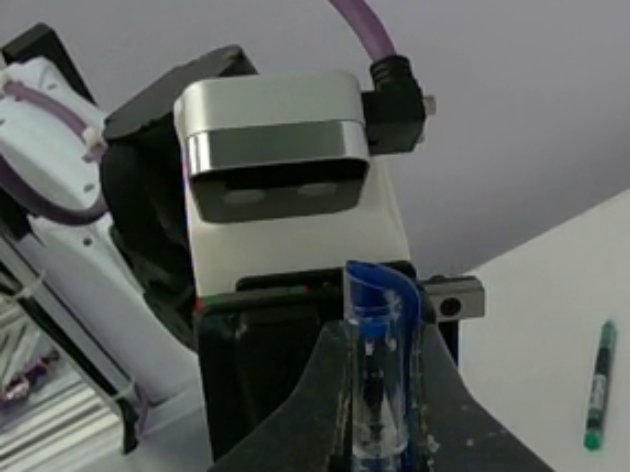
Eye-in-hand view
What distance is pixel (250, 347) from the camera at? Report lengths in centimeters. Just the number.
21.7
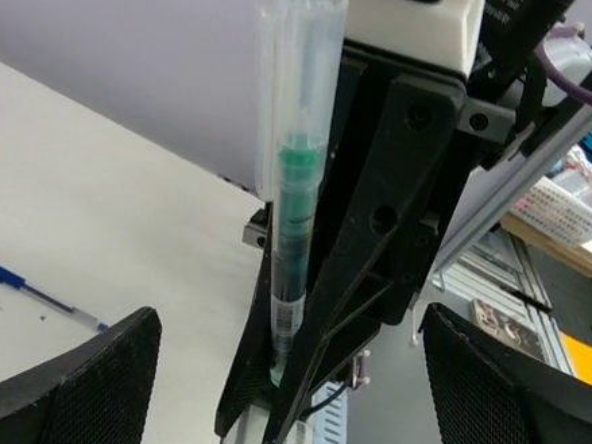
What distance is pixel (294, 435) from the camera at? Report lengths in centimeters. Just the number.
51.0
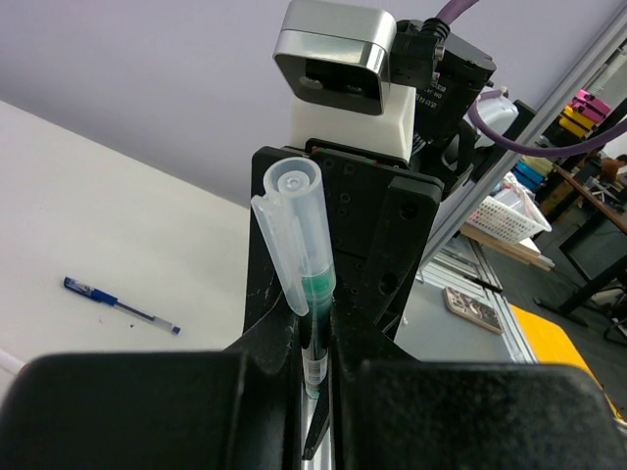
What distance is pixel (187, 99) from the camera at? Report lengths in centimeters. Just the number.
70.9
